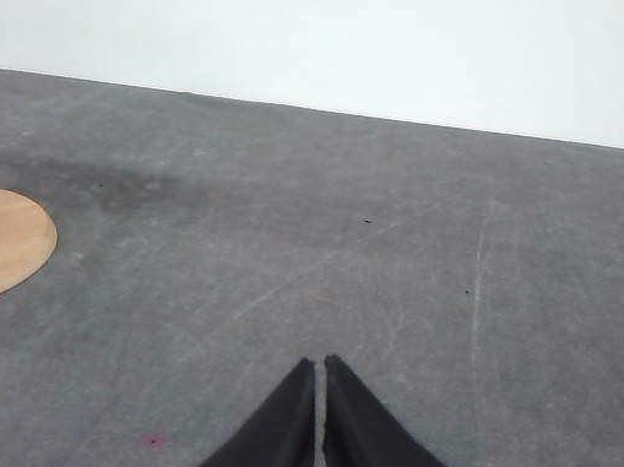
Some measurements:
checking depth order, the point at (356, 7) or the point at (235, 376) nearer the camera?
The nearer one is the point at (235, 376).
